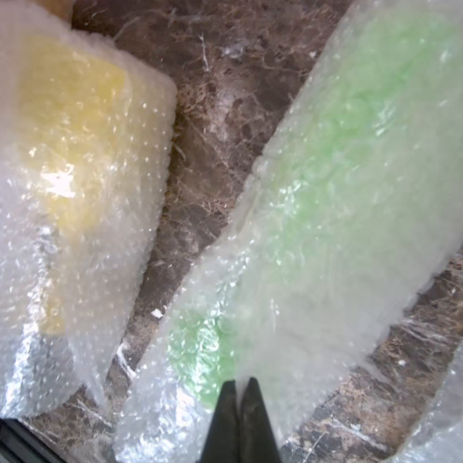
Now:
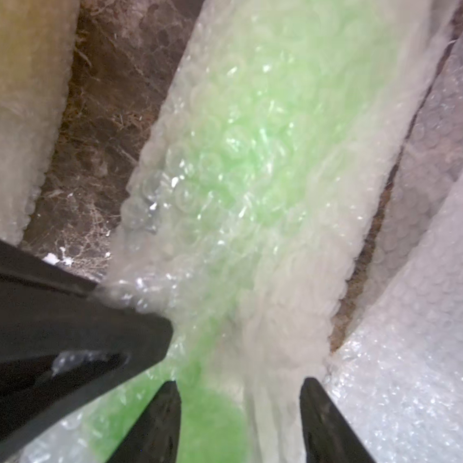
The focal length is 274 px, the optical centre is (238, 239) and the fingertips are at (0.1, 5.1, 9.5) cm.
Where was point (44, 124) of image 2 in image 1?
[150, 219]
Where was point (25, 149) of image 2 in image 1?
[138, 239]
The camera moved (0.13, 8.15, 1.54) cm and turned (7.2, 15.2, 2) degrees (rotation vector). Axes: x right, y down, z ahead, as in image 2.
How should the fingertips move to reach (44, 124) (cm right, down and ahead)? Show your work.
In image 1: (150, 219)
Lens distortion: small
With the camera's turn undone = (150, 219) rotated by (-7.2, -15.2, -2) degrees = (60, 258)
Disparity in y = 258 - 124 = 134 px
Pixels from centre = 258 - 239 = 19 px
Depth = (focal length · move down - pixels from centre · move ahead) / disparity = (274 · 8.15 - 19 · 1.54) / 134 = (2233.1 - 29.26) / 134 = 2203.84 / 134 = 16.4 cm
Right of the camera ≈ -11.7 cm
Down from the camera ≈ -6.4 cm
Offset = (right, down, depth) - fingertips = (-11.7, -6.4, 16.4) - (0.1, 5.1, 9.5) = (-11.8, -11.5, 6.9) cm
Would the fingertips close on that exact spot? no
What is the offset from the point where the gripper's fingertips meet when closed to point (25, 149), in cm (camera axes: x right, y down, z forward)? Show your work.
In image 1: (138, 239)
Lens distortion: small
With the camera's turn undone = (138, 239) rotated by (-7.2, -15.2, -2) degrees = (43, 282)
Disparity in y = 282 - 149 = 133 px
Pixels from centre = 282 - 239 = 43 px
Depth = (focal length · move down - pixels from centre · move ahead) / disparity = (274 · 8.15 - 43 · 1.54) / 133 = (2233.1 - 66.22) / 133 = 2166.88 / 133 = 16.3 cm
Right of the camera ≈ -12.8 cm
Down from the camera ≈ -5.0 cm
Offset = (right, down, depth) - fingertips = (-12.8, -5.0, 16.3) - (0.1, 5.1, 9.5) = (-12.9, -10.1, 6.8) cm
Would the fingertips close on that exact spot? no
